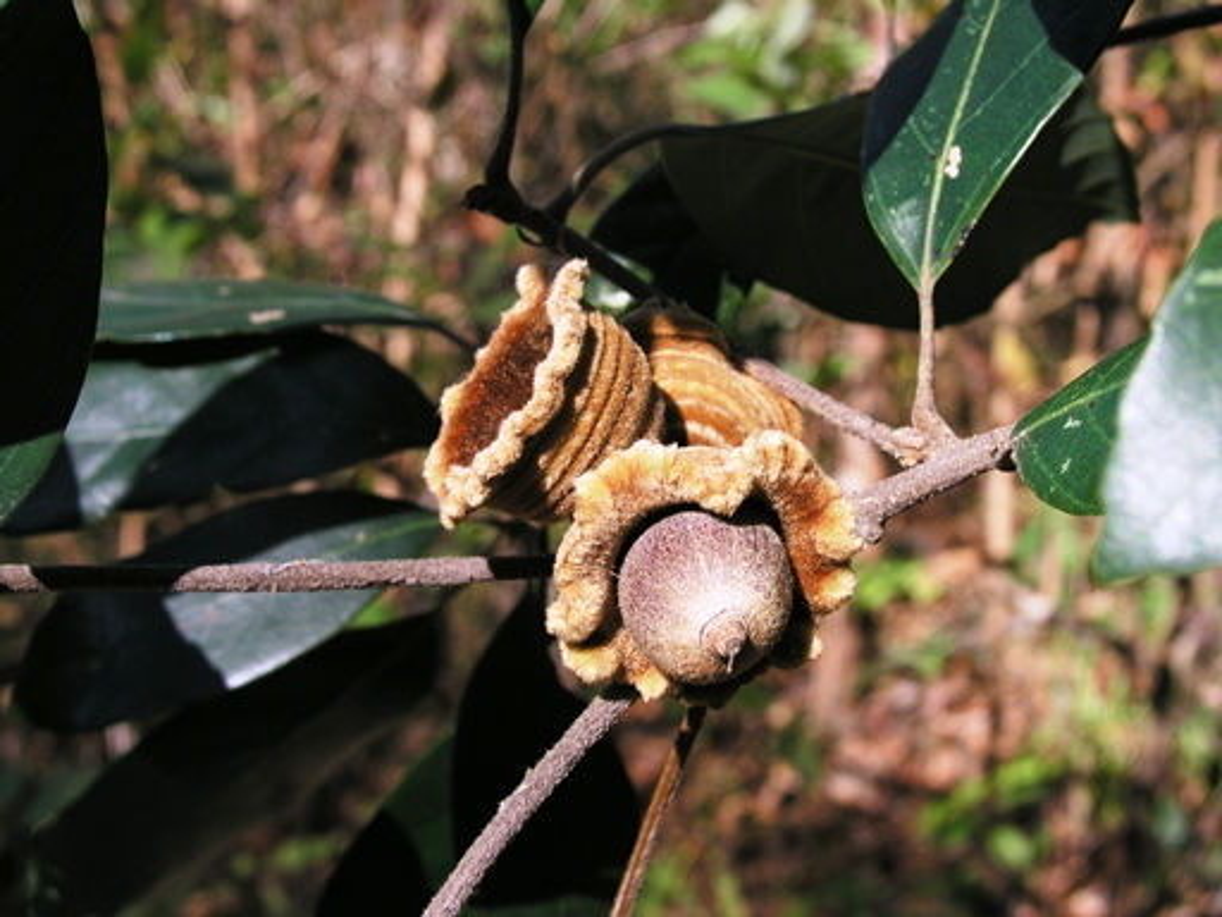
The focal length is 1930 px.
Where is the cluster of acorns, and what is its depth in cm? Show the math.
Pixel: (650, 490)
Endpoints: (502, 318), (803, 657)
Apparent span = √((803 - 502)² + (657 - 318)²) = 453 px
Real span ≈ 4.5 cm
Distance from the camera = focal length · real span / apparent span = 1930 · 4.5 / 453 = 19.2 cm
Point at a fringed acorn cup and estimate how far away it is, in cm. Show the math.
Pixel: (700, 567)
Endpoints: (547, 629), (850, 507)
Apparent span = √((850 - 547)² + (629 - 507)²) = 327 px
Real span ≈ 3.2 cm
Distance from the camera = focal length · real span / apparent span = 1930 · 3.2 / 327 = 18.9 cm
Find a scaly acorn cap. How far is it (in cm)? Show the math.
Pixel: (540, 404)
Endpoints: (452, 526), (605, 316)
Apparent span = √((605 - 452)² + (526 - 316)²) = 260 px
Real span ≈ 2.6 cm
Distance from the camera = focal length · real span / apparent span = 1930 · 2.6 / 260 = 19.3 cm
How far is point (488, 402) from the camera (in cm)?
20.3
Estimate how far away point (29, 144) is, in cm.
20.4
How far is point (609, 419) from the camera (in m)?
0.194
